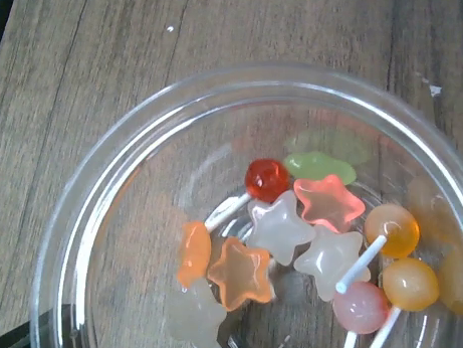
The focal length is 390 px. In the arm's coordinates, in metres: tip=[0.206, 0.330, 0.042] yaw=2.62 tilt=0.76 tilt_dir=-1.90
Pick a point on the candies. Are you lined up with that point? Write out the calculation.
Candies: pixel (277, 224)
Spot straight below the gripper: (283, 324)
Error right in the image ≈ 0.000 m
Error up in the image ≈ 0.029 m
Image right, in the arm's axes = (cos(yaw), sin(yaw)) = (cos(2.62), sin(2.62)) = (-0.867, 0.498)
Image up, in the arm's axes = (-sin(yaw), cos(yaw)) = (-0.498, -0.867)
Move = error right × image right + error up × image up = 0.000 × (-0.867, 0.498) + 0.029 × (-0.498, -0.867) = (-0.014, -0.025) m
New position = tip + move = (0.206, 0.330) + (-0.014, -0.025) = (0.192, 0.305) m
Length of the move = √((-0.014)² + (-0.025)²) = 0.029 m
Lined up (within 0.02 m)? 0.029 ≥ 0.02, so no
